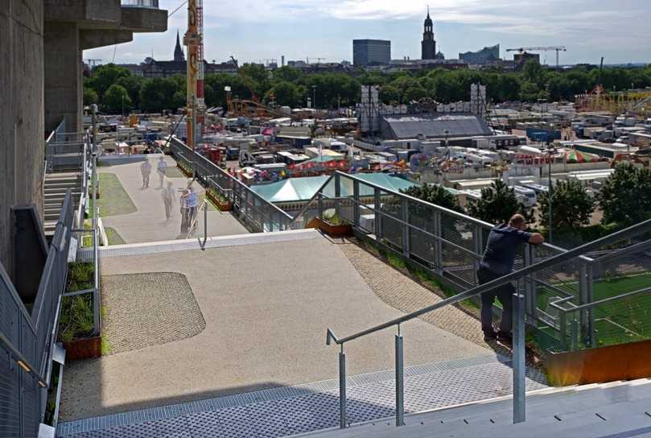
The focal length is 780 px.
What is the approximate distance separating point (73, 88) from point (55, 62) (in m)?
1.19

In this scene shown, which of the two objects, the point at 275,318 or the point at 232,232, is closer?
the point at 275,318

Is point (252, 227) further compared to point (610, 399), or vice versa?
point (252, 227)

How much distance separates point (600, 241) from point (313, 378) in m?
3.89

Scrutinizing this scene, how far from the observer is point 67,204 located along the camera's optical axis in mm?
8773

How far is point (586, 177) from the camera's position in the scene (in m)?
48.9

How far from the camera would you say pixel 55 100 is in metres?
22.7

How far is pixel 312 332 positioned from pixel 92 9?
13.8 m

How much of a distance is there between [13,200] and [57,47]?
1416 cm

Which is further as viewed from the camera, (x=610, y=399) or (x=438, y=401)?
(x=438, y=401)

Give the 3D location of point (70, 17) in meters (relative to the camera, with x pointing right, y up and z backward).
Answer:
(-6.14, 4.85, -18.81)

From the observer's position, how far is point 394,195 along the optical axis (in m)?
9.74

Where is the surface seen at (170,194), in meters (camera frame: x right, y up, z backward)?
(-3.61, 0.57, -18.19)

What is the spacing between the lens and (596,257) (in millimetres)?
4215

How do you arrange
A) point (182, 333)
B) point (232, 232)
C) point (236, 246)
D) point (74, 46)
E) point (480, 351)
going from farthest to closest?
point (74, 46) > point (232, 232) > point (236, 246) > point (182, 333) > point (480, 351)

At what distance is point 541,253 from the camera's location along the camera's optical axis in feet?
21.2

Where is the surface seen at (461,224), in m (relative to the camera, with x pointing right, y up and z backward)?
(1.40, -0.05, -8.03)

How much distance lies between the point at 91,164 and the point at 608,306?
15.8 metres

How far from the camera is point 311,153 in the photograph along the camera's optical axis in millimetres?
71188

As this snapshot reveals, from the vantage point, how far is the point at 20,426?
11.7 feet

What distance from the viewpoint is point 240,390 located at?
19.7 feet

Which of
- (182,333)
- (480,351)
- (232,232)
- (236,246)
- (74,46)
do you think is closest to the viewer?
(480,351)

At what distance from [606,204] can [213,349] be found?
1255 inches
